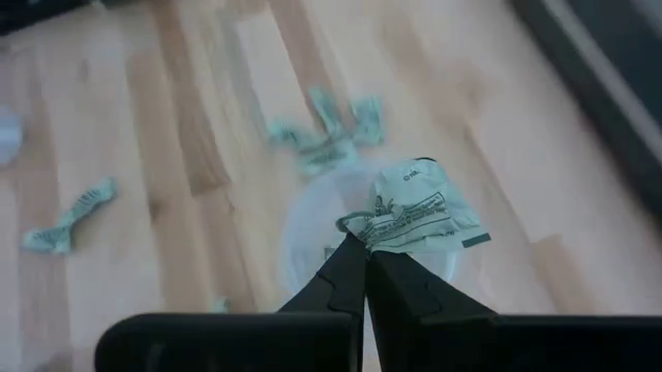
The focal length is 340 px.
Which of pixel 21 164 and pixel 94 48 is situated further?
pixel 94 48

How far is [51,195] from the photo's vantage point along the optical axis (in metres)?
0.33

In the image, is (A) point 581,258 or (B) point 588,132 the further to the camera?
(B) point 588,132

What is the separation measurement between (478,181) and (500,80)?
0.10m

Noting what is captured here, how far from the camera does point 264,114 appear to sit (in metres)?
0.33

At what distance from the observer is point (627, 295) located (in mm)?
248

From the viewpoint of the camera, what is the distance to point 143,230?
1.011 ft

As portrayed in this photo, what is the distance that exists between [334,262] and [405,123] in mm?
249

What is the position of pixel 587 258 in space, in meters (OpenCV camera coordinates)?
(0.198, 0.056, 0.258)

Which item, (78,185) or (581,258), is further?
(78,185)

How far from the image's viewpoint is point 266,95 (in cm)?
33.5

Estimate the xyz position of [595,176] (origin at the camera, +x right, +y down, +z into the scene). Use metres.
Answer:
(0.218, -0.009, 0.275)

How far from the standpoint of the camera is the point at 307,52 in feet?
1.13

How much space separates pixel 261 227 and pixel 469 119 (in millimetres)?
211

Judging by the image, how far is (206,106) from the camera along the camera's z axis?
339 millimetres

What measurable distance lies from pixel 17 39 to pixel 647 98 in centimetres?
65.9

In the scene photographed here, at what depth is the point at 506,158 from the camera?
0.945ft

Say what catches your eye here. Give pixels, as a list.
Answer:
- clear plastic tub (309, 223)
